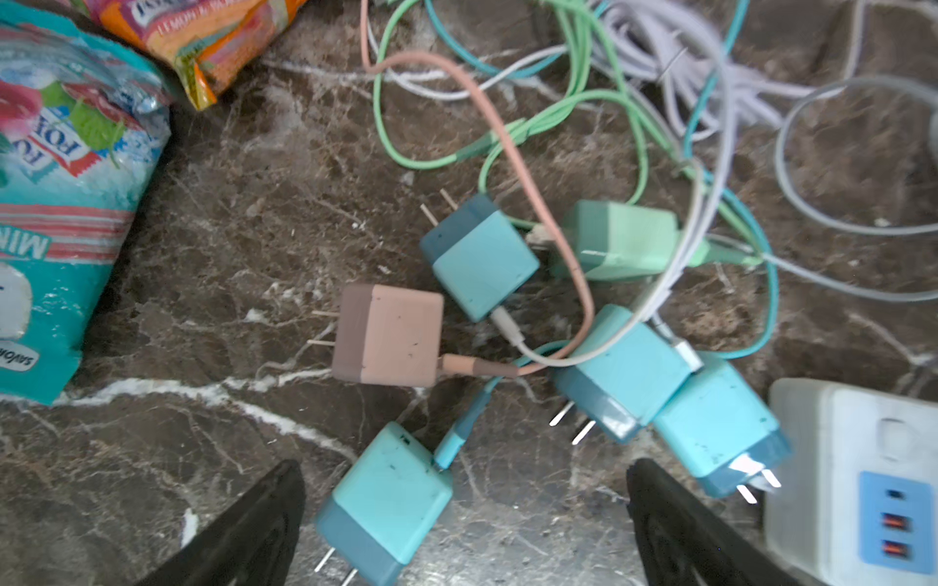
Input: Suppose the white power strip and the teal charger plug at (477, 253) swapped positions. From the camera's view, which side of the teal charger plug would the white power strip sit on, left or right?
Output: left
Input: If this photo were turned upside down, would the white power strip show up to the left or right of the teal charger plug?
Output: left
